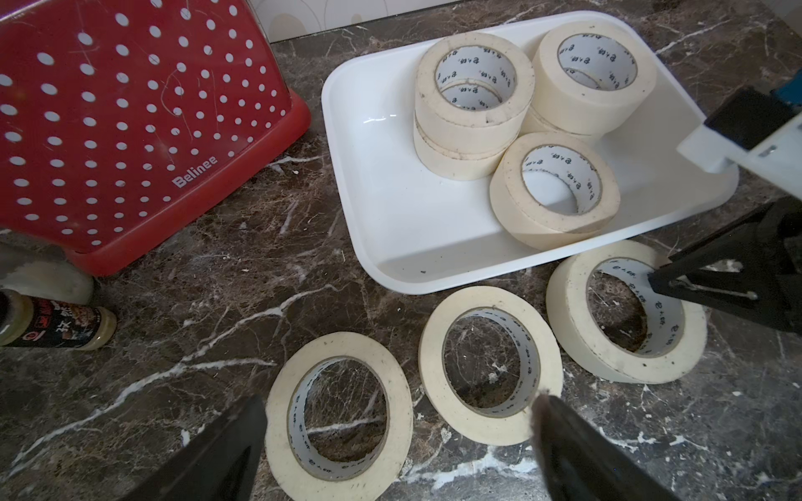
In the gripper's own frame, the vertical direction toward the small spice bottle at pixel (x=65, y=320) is down.
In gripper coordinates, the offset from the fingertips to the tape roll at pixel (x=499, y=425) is 7.7 cm right, 12.0 cm down and 7.2 cm forward.
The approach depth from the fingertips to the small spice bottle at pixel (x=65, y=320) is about 12.3 cm.
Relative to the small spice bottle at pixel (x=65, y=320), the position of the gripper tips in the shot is lower.
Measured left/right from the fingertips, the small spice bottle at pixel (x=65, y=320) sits 28.0 cm left.
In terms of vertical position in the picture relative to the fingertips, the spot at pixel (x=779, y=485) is further down.
